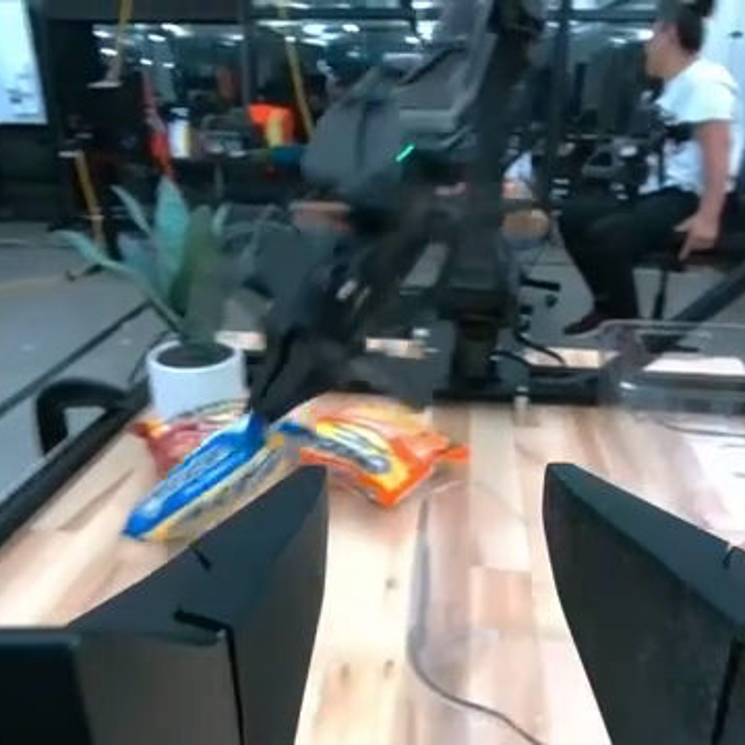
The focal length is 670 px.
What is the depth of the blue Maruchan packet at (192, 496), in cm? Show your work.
Actual size ≈ 13.5 cm
Edge pixels: (141, 539), (272, 431)
Apparent size = sqrt((272 - 141)^2 + (539 - 431)^2) = 170 px
Depth = focal length * actual size / apparent size = 670 * 13.5 / 170 = 53.2 cm
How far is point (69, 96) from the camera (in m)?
4.512
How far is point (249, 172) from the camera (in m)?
4.372
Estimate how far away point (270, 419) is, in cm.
47.7
